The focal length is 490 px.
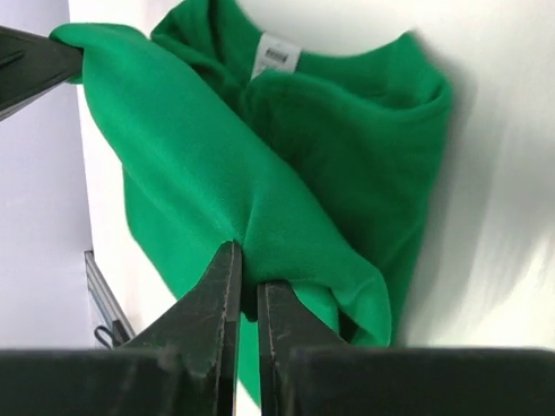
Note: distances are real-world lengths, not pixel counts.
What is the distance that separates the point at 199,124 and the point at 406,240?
0.292ft

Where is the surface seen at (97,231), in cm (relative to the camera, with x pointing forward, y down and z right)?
(75.1, 3.6, -28.0)

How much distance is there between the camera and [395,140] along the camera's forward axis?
0.572 ft

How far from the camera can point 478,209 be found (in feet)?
0.555

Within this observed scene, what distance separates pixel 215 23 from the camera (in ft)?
0.970

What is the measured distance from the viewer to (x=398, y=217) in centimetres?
18.4

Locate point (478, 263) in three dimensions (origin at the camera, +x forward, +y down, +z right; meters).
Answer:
(0.173, 0.020, 0.070)

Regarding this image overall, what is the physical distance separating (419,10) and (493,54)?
35 mm

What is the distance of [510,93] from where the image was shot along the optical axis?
0.153 m

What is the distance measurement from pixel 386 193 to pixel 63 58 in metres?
0.212

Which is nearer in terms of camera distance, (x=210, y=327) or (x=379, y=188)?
(x=210, y=327)

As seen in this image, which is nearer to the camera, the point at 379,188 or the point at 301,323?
the point at 301,323

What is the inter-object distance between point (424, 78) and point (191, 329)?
4.98 inches

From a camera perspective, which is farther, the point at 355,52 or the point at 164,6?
the point at 164,6

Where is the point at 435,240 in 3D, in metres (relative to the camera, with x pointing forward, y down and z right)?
(0.187, 0.012, 0.060)

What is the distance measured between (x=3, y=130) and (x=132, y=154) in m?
0.676

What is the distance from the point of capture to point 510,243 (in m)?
0.161

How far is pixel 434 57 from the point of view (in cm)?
17.4

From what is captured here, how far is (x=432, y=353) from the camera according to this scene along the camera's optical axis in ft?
0.113

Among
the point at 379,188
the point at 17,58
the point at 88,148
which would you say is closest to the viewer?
the point at 379,188

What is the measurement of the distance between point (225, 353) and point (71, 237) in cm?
87.6

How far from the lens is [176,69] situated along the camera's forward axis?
21.6cm

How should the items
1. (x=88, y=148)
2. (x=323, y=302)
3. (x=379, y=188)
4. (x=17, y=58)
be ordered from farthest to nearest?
1. (x=88, y=148)
2. (x=17, y=58)
3. (x=379, y=188)
4. (x=323, y=302)
